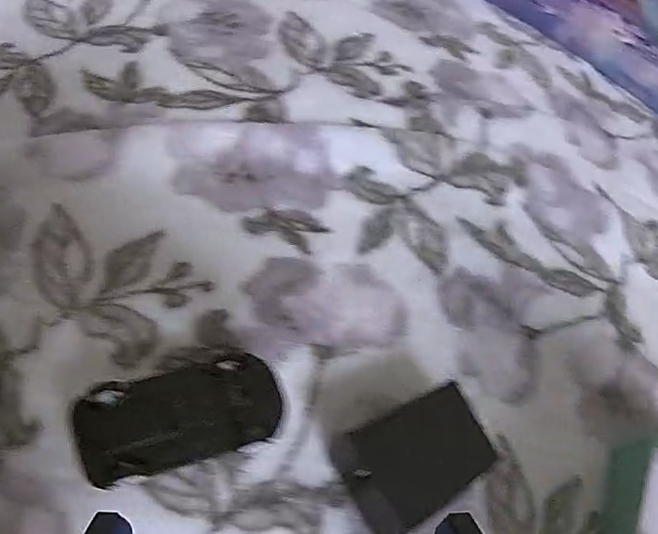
Question: Report the depth value at point (x=327, y=115).
Answer: 28.8 cm from the camera.

Question: Depth of point (x=68, y=8) from the viewer?
Answer: Depth: 29.0 cm.

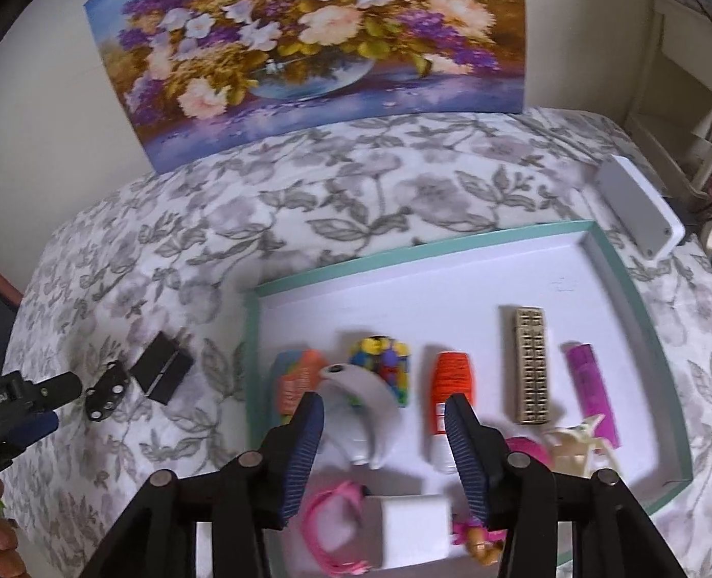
Question: Report the depth value at point (x=456, y=413).
Answer: 9.7 cm from the camera.

Question: Depth of point (x=226, y=119) from the viewer?
Answer: Depth: 38.1 cm.

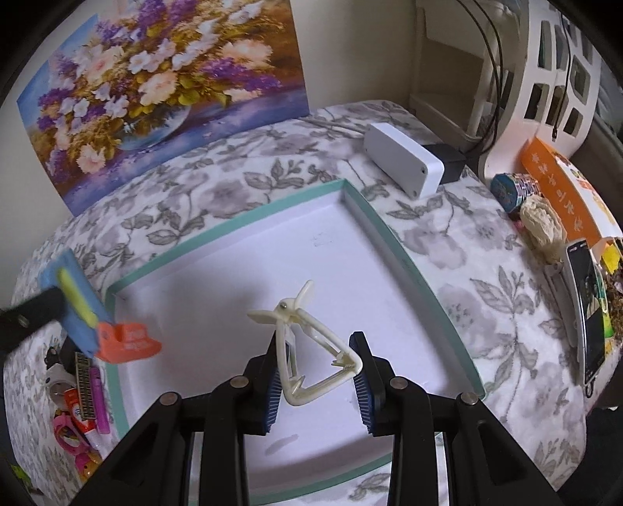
Question: Report the depth value at point (x=404, y=95).
Answer: 40.3 cm from the camera.

Question: Depth of point (x=281, y=194) from the viewer?
Answer: Depth: 26.2 cm.

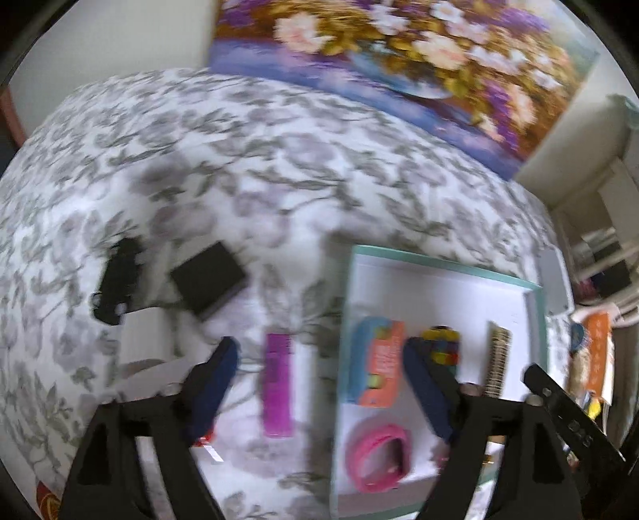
Question: Report the depth value at point (x=445, y=313).
Answer: 21.5 cm from the camera.

Question: Depth of point (x=153, y=376) from the viewer?
Answer: Depth: 11.6 cm.

